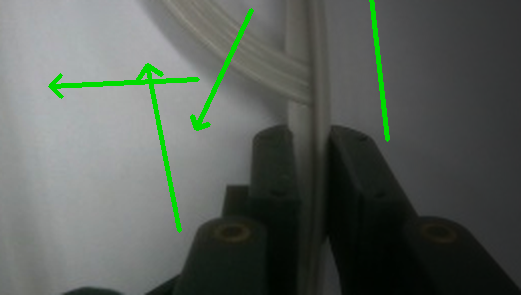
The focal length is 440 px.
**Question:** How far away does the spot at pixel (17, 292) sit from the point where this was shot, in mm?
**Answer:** 114 mm

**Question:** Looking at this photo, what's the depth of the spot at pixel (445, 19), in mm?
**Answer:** 114 mm

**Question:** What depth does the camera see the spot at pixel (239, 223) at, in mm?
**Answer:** 71 mm

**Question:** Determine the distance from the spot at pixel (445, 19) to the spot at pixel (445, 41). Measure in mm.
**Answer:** 6 mm

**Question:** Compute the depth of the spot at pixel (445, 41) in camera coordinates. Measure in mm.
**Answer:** 114 mm

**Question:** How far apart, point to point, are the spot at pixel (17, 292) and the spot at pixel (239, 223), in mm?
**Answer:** 77 mm

